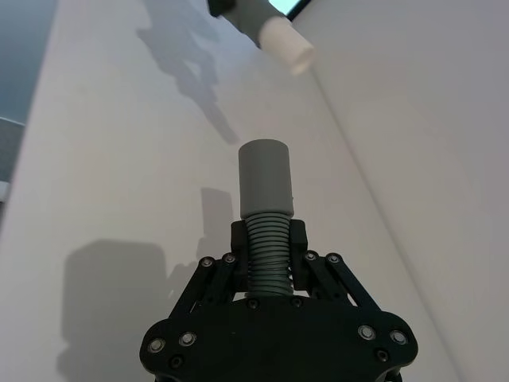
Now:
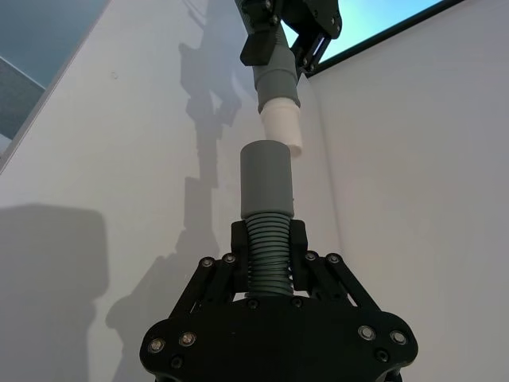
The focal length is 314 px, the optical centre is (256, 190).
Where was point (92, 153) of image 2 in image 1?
[82, 175]
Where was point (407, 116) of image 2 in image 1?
[388, 34]
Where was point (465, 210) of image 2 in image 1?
[474, 108]
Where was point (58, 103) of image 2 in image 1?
[34, 140]
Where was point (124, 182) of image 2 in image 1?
[122, 192]
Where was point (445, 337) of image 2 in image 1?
[489, 238]
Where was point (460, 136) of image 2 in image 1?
[449, 34]
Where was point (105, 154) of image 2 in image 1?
[95, 172]
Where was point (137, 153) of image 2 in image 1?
[125, 162]
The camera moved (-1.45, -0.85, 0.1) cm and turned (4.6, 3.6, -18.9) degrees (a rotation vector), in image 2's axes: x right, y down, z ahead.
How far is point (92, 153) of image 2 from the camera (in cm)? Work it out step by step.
Match in image 1: (82, 175)
Lens distortion: small
Without the rotation = (82, 175) rotated by (-4.6, -3.6, 18.9) degrees = (68, 139)
Parallax in x = 68 - 92 = -24 px
Pixels from centre = 68 - 256 = -188 px
Depth = (focal length · move right - pixels from centre · move ahead) / parallax = (314 · (-1.45) - (-188) · 0.1) / (-24) = (-455.3 - (-18.8)) / (-24) = -436.5 / (-24) = 18.2 cm
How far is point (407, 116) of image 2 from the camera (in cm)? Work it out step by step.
Match in image 1: (388, 34)
Lens distortion: small
Without the rotation = (388, 34) rotated by (-4.6, -3.6, 18.9) degrees = (399, 112)
Parallax in x = 399 - 407 = -8 px, too small to triangulate
Depth by eye ≈ 61.3 cm
